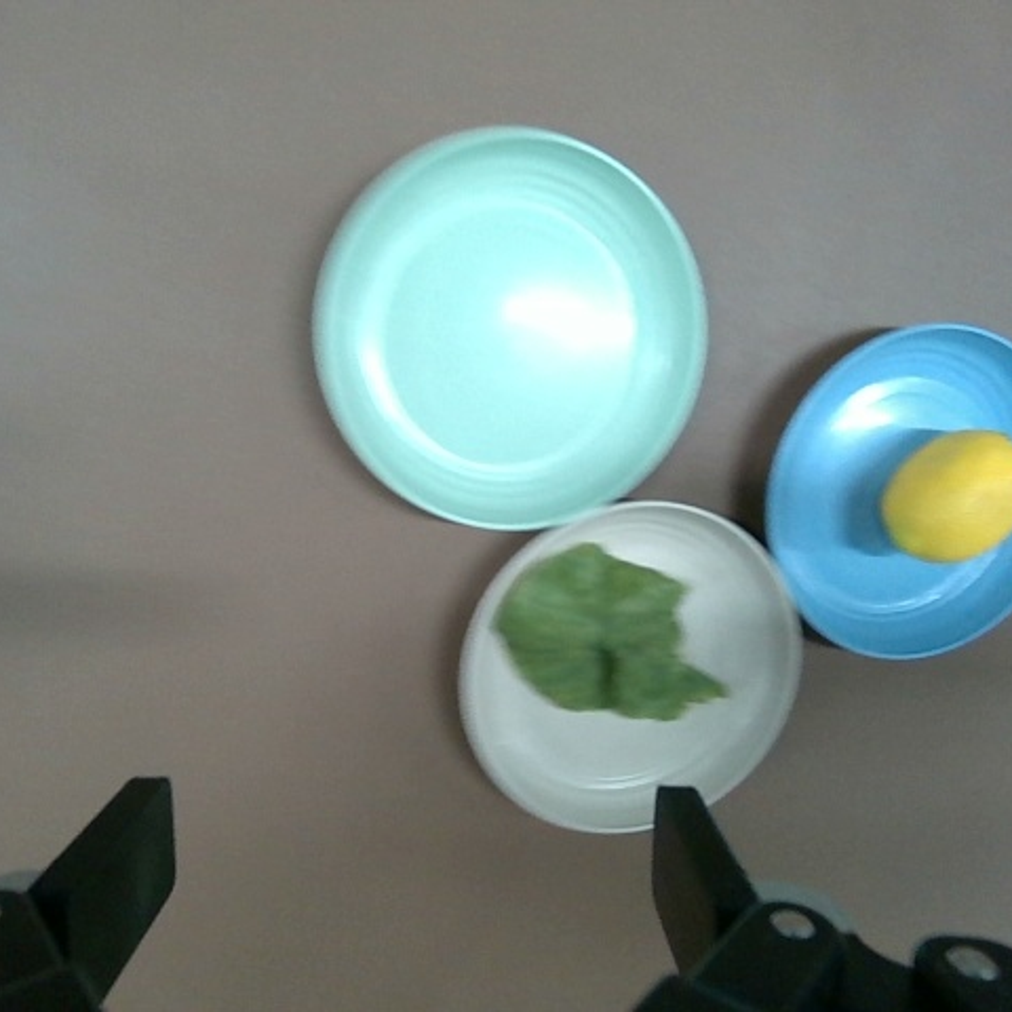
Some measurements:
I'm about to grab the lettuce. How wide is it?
9.8 cm
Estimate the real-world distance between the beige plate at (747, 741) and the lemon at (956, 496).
18.1 cm
